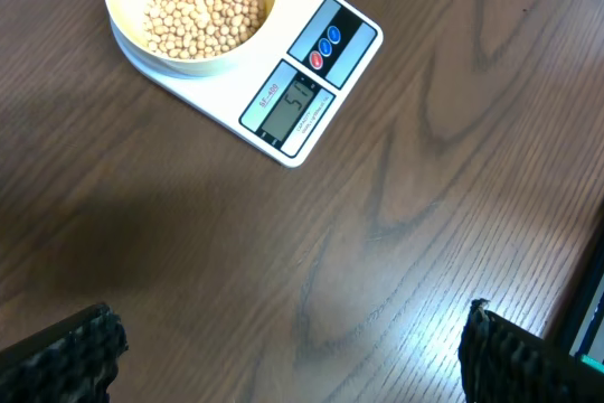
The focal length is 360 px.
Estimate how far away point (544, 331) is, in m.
0.30
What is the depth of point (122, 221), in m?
0.30
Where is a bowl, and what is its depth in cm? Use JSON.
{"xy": [129, 21], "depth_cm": 28.8}
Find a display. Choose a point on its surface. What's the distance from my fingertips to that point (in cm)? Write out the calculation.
Where the fingertips would meet: pixel (291, 331), depth ≈ 9.5 cm
Display: pixel (295, 100), depth ≈ 30.3 cm
Forward = object depth − fingertip depth = 30.3 − 9.5 = 20.8 cm
Right of the fingertips ≈ 0.2 cm
Down from the fingertips ≈ -11.9 cm
Straight-line distance = √(forward² + right² + down²) = √(20.8² + 0.2² + (-11.9)²) = 24.0 cm
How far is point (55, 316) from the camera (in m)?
0.28
